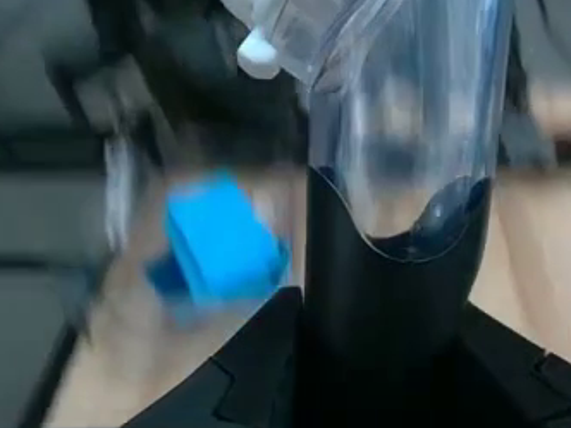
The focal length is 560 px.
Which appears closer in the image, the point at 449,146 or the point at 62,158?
the point at 449,146

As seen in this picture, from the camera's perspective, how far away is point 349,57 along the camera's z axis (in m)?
0.079

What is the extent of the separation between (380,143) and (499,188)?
554 millimetres

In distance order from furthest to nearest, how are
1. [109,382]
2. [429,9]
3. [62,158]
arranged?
[62,158]
[109,382]
[429,9]

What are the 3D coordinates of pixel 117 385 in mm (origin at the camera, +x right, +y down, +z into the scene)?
(-129, 133, 437)

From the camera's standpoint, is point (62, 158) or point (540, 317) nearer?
point (540, 317)

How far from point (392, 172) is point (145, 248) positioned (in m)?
0.500

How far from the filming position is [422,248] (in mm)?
78

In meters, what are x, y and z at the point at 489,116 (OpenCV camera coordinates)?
(0.029, -0.014, 0.079)

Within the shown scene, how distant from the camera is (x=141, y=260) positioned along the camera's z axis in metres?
0.540

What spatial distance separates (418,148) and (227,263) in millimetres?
376

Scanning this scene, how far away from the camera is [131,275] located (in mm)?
525

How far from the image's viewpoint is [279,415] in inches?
2.68

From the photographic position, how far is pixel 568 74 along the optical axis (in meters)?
2.469

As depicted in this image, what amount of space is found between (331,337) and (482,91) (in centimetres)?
4.2

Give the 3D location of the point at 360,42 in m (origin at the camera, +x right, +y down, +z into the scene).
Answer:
(0.011, -0.024, 0.078)

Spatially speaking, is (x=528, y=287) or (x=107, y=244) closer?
(x=528, y=287)

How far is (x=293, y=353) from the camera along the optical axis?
0.079 m

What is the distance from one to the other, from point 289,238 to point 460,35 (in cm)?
47.7

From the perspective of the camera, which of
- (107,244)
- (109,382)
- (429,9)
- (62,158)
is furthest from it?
(62,158)

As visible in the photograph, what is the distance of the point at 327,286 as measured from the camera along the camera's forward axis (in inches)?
3.26

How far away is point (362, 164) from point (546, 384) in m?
0.037

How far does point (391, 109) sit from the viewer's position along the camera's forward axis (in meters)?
0.078
